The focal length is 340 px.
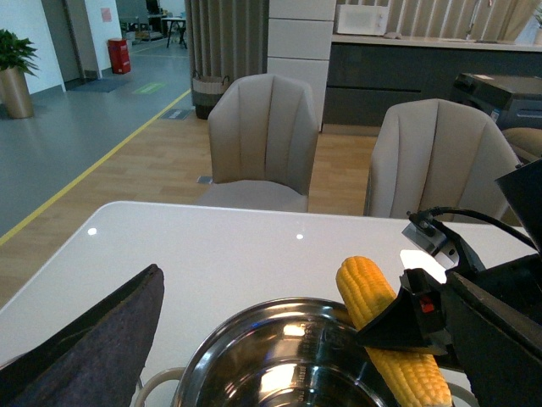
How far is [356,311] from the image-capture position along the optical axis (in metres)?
0.282

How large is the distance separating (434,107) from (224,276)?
3.140 ft

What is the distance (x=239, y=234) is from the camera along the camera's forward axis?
0.731m

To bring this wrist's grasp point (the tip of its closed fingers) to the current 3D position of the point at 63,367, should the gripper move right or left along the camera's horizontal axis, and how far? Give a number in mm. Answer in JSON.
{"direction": "left", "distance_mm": 47}

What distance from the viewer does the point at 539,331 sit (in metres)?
0.074

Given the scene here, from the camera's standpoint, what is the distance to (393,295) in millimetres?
277

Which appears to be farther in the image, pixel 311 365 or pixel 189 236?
pixel 189 236

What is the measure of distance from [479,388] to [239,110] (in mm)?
1497

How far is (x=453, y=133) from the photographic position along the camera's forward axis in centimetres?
113.3

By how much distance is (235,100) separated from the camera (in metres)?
1.470

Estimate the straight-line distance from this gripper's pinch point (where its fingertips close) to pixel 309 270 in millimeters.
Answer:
543

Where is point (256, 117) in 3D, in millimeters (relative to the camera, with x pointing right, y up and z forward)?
(-60, 403, 1503)

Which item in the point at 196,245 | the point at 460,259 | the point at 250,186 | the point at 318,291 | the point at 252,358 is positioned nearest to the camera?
the point at 460,259

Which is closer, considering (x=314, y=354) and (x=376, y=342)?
(x=376, y=342)

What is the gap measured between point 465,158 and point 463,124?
116 mm

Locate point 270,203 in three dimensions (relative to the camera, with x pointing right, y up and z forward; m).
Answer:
(0.003, 0.022, 1.443)

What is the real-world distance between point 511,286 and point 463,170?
1088mm

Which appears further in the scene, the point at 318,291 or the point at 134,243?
the point at 134,243

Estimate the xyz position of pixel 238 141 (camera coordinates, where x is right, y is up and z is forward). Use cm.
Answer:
(-14.3, 30.6, 154.6)

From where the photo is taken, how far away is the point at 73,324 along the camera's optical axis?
0.072m

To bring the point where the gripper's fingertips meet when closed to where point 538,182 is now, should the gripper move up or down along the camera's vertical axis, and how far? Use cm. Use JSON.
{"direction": "up", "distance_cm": 3.6}

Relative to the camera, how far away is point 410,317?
0.776 ft

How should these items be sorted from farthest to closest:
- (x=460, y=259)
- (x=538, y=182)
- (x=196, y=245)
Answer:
(x=196, y=245)
(x=460, y=259)
(x=538, y=182)

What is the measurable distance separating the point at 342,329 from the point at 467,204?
1020 millimetres

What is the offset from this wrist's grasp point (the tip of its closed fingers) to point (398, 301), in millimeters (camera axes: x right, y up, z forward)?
(84, -46, 140)

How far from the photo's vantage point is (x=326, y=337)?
37.4 centimetres

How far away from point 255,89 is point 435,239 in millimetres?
1330
